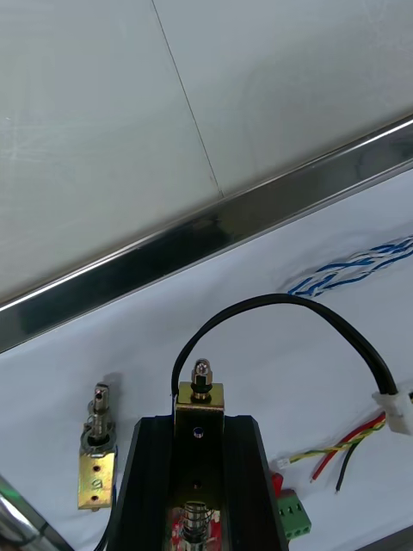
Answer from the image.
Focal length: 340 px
Question: Distance of the point at (180, 310) from the lens (inches)?
Answer: 5.1 inches

Question: How far is the point at (342, 409) away from the point at (180, 310) (inches)?
Answer: 3.8 inches

Question: How far apart are the point at (341, 144) and the point at (383, 127) in real space, point to point (inches)?
Answer: 0.6 inches

Question: Roughly how much farther back than the point at (297, 75) is the point at (311, 500) (inches)?
Answer: 2.8 inches

Question: What's the depth to the point at (144, 228) (inches)?
Answer: 4.6 inches

Question: More than 9 inches between the camera and the point at (341, 144)?
Answer: No

Question: Give me the range from the camera to the point at (383, 127). [inches]
Answer: 4.7 inches

